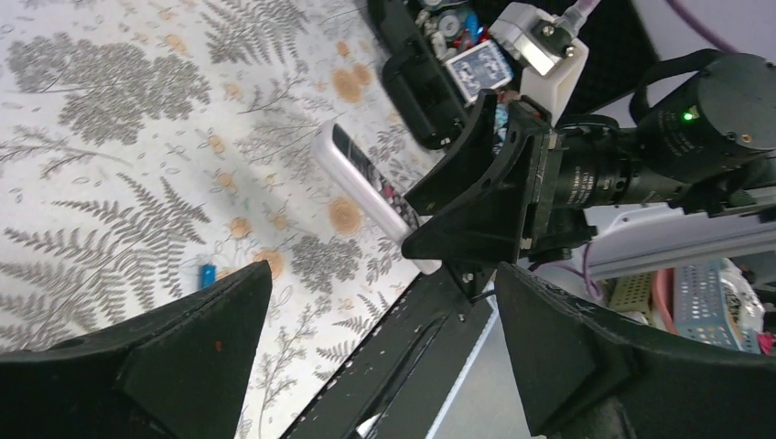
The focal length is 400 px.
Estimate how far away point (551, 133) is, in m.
0.22
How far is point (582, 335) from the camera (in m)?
0.08
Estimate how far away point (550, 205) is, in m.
0.26
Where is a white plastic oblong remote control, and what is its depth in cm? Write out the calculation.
Pixel: (346, 164)
Opposite edges: (317, 132), (409, 233)
Span in the image = √((409 - 317)² + (233 - 132)²) = 137 px
Physical span ≈ 9.3 cm
Distance from the camera = focal length × physical span / span in the image = 400 × 9.3 / 137 = 27.2 cm
